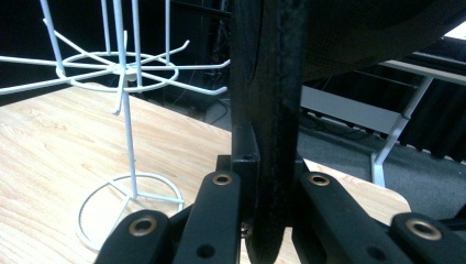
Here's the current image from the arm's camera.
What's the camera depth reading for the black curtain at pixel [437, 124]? 191.7 cm
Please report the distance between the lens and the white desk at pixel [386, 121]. 162.6 cm
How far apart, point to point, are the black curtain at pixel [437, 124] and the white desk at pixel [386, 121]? 67.4 cm
